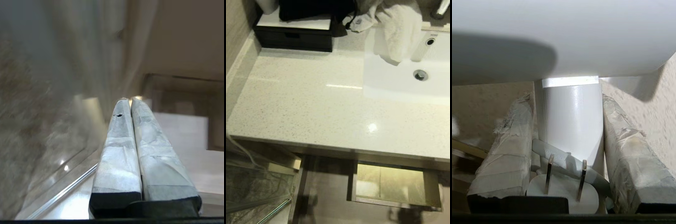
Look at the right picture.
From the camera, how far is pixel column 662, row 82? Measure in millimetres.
317 millimetres
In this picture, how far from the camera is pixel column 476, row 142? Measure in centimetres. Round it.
21 centimetres
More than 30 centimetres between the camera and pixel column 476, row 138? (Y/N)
N
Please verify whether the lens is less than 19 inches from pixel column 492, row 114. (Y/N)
Y
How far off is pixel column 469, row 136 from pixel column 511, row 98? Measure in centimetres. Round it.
6 centimetres
